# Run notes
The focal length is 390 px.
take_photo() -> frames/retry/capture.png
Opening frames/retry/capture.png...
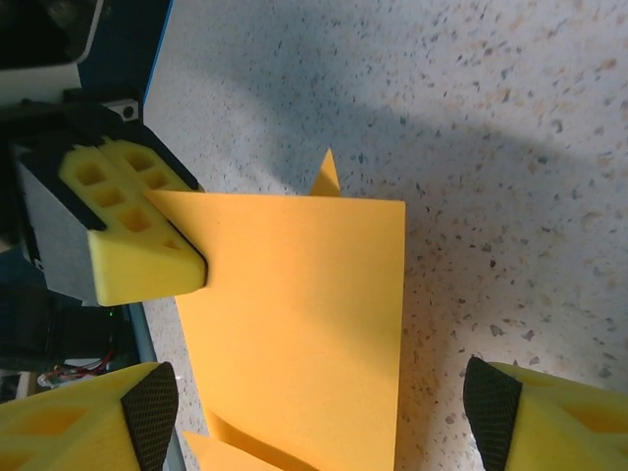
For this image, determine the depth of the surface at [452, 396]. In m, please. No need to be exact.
0.13 m.

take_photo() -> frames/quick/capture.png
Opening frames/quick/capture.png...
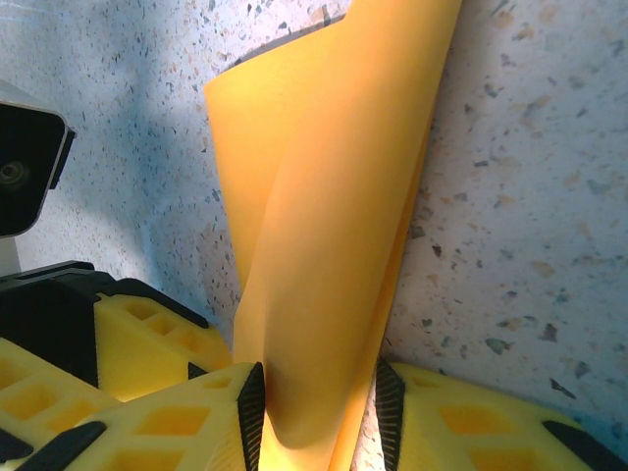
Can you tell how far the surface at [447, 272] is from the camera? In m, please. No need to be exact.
0.08 m.

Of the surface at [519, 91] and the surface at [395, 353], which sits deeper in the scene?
The surface at [395, 353].

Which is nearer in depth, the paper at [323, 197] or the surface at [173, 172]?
The paper at [323, 197].

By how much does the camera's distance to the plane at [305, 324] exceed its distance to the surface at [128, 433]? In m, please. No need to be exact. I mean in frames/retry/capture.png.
0.05 m.

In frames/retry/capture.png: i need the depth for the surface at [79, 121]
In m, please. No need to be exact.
0.15 m.

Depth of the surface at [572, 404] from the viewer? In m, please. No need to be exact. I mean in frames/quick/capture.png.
0.07 m.

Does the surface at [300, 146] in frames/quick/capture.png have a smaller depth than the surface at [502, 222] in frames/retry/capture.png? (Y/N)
Y.

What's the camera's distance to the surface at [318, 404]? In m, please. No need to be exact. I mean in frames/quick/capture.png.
0.09 m.

